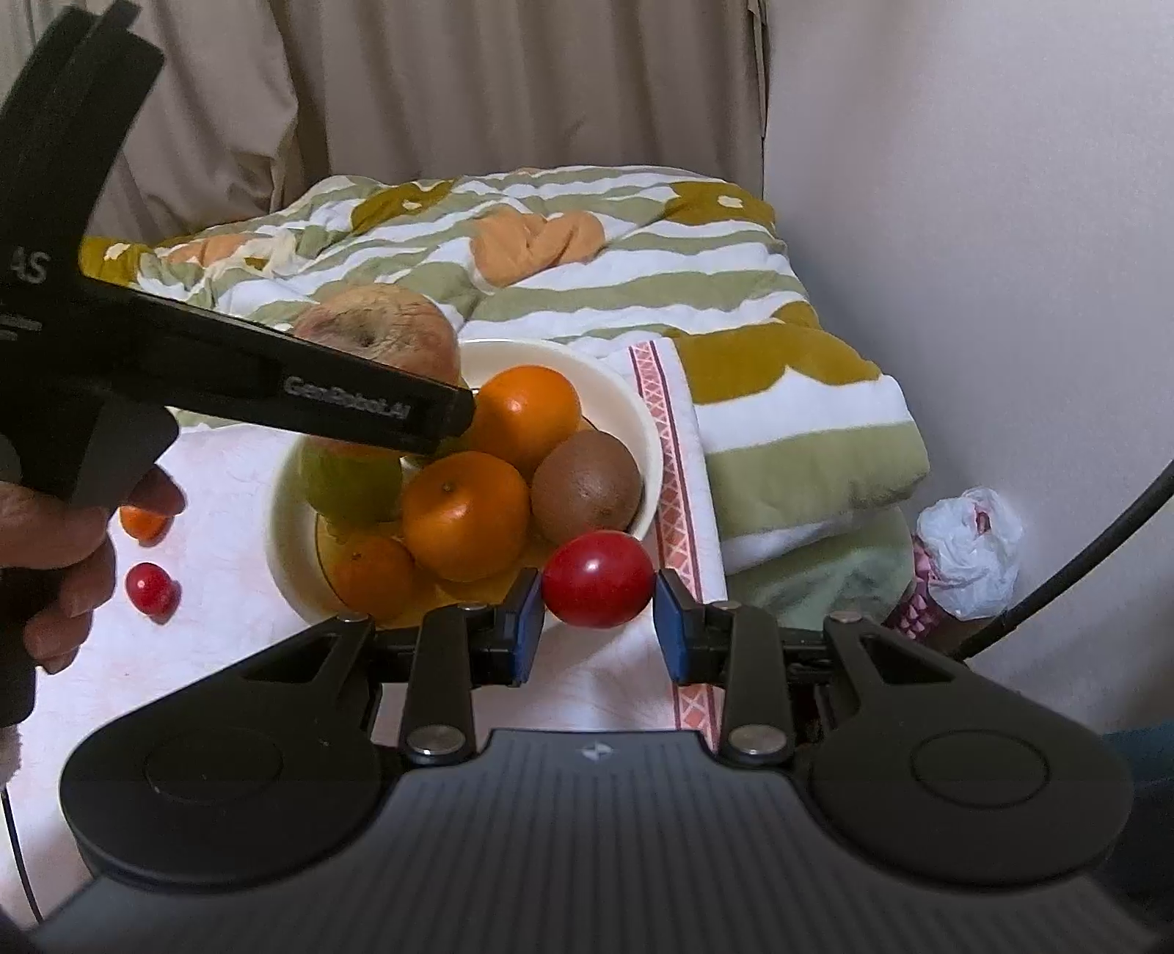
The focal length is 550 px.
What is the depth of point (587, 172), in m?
1.098
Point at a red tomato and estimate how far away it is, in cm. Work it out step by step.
Pixel: (599, 578)
Edges: (598, 528), (598, 628)
Apparent size = 628 - 528 = 100 px
Actual size ≈ 2.6 cm
Depth = focal length × actual size / apparent size = 550 × 2.6 / 100 = 14.3 cm
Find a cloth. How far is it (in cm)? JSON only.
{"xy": [221, 646], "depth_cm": 22.2}
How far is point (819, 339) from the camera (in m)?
0.487
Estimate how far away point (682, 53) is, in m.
1.056
